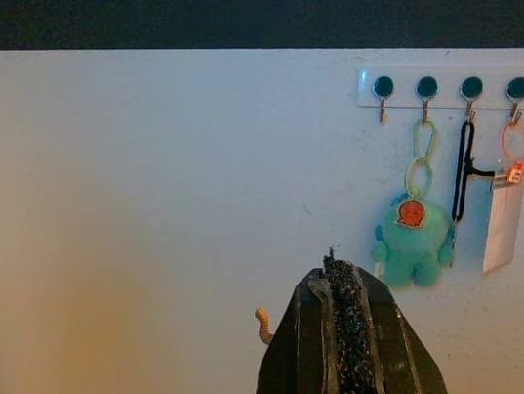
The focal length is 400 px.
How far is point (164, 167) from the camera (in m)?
0.40
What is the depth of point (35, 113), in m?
0.41
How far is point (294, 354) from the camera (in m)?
0.08
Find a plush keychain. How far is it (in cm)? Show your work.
Location: (415, 234)
Opposite edges: (413, 126), (413, 283)
Span in pixels = 283 - 126 = 157 px
True span ≈ 13.8 cm
Distance from the camera = focal length × true span / span in pixels = 400 × 13.8 / 157 = 35.2 cm
